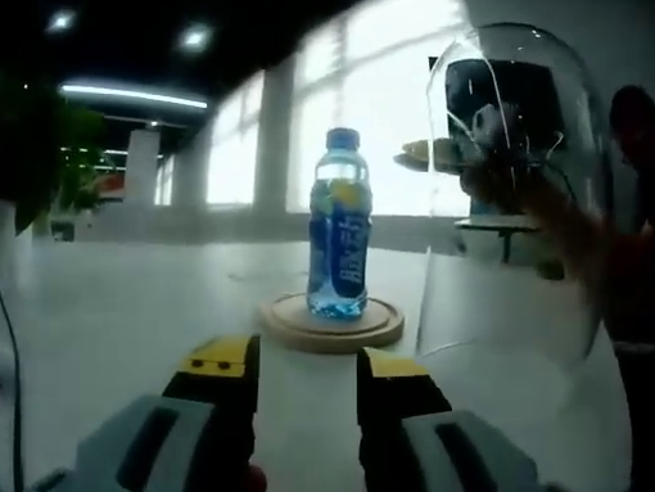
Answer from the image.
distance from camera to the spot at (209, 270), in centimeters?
62.9
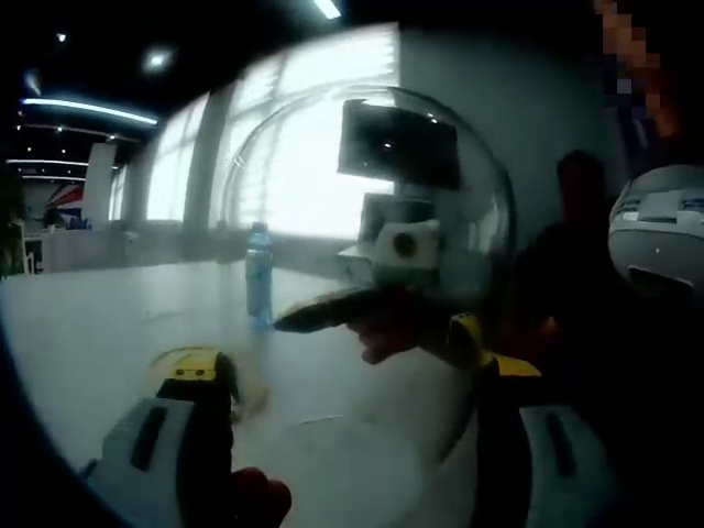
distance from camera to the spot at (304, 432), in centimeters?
19.0
